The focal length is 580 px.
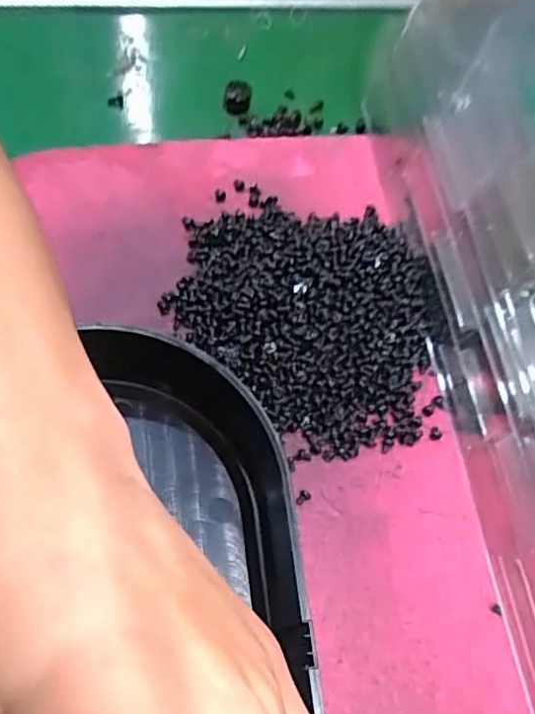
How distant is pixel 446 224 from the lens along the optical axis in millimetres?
309

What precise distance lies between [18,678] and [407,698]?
17.8cm

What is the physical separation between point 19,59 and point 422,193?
0.24 meters

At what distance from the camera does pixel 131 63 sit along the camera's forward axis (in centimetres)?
37.3

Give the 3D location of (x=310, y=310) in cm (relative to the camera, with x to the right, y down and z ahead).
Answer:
(1.5, -1.5, 28.4)

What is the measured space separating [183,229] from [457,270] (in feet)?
0.42

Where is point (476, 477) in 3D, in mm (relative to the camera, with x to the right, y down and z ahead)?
(90, 59, 279)

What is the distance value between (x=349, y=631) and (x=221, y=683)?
0.459 feet

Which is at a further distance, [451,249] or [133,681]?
[451,249]

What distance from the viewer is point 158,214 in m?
0.31

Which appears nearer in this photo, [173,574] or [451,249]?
[173,574]

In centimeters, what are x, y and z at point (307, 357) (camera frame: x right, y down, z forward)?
(1.4, 0.5, 27.5)

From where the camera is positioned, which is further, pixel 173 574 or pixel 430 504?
pixel 430 504

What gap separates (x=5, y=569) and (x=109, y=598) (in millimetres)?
26

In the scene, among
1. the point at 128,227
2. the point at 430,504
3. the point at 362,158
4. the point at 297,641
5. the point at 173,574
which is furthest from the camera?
the point at 362,158

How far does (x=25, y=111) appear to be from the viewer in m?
0.38

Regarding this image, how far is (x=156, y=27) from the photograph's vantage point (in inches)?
15.51

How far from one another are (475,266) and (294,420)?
105 mm

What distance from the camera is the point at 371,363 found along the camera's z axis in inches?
11.35

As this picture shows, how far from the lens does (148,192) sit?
1.047 feet

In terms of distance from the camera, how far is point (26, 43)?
368mm

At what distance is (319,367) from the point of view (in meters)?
0.28

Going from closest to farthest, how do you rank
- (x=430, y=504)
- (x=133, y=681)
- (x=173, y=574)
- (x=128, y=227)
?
(x=133, y=681) → (x=173, y=574) → (x=430, y=504) → (x=128, y=227)
